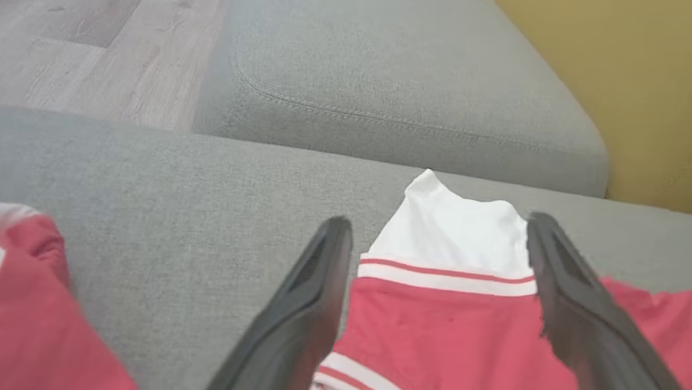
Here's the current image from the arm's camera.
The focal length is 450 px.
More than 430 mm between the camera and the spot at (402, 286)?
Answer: No
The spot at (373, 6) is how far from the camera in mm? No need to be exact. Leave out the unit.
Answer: 664
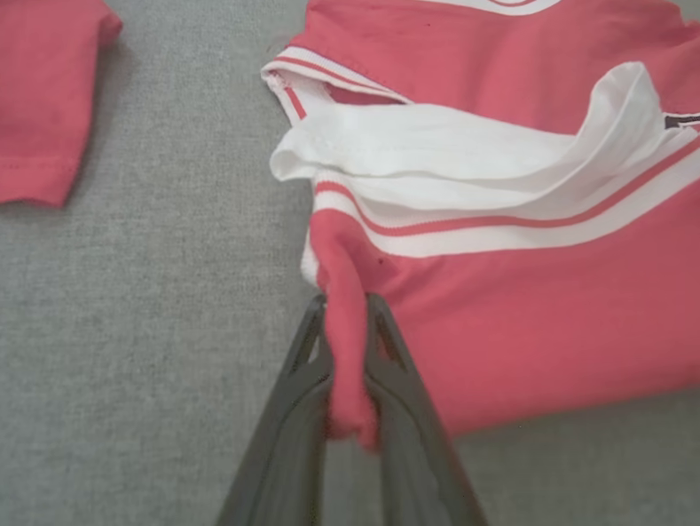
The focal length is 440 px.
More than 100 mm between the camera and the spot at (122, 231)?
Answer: Yes
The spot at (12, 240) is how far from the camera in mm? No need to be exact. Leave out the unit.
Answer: 130
